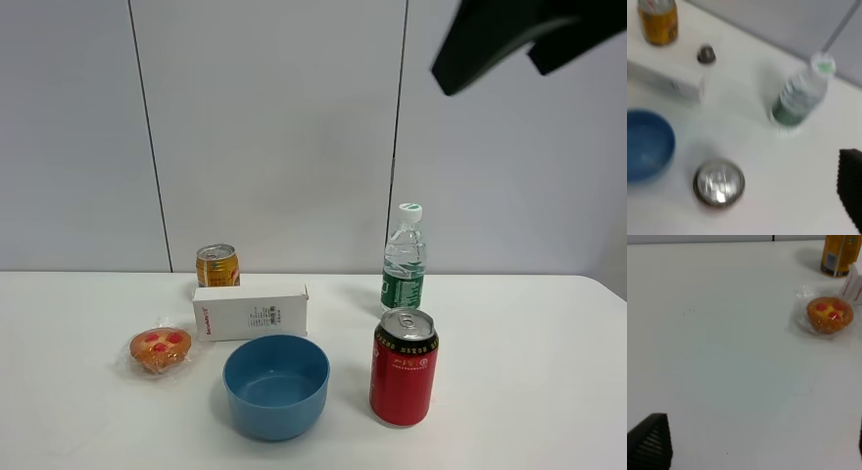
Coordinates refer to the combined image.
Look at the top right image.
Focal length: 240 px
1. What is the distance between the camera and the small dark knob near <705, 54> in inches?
20.4 inches
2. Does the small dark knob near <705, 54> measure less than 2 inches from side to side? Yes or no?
Yes
